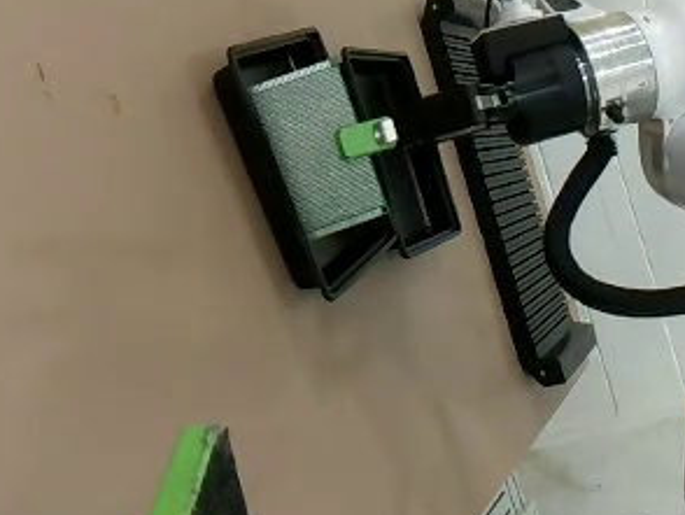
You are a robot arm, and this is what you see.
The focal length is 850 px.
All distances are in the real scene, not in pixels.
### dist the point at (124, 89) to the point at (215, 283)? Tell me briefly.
Around 133 mm.

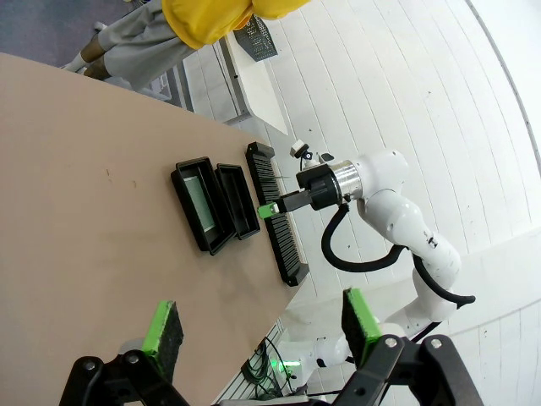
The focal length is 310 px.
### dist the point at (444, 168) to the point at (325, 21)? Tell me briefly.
Around 1398 mm.

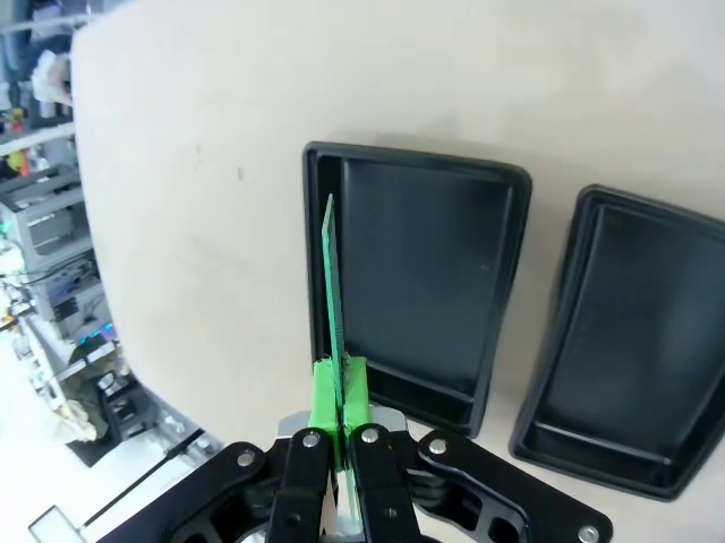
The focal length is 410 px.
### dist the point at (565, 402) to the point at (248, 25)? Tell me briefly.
Around 359 mm.

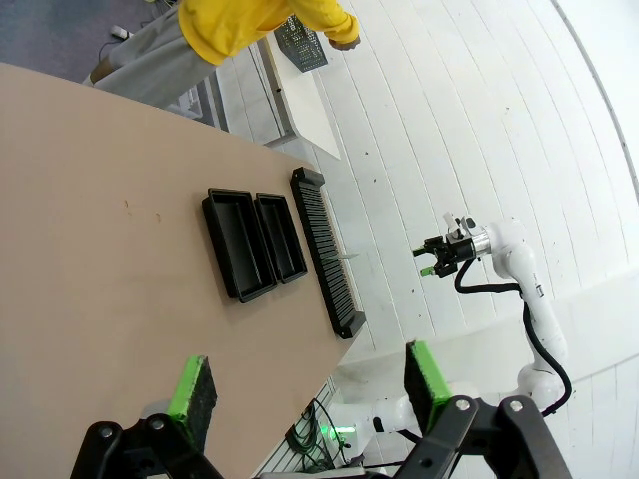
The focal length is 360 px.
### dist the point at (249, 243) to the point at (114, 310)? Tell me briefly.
Around 343 mm.

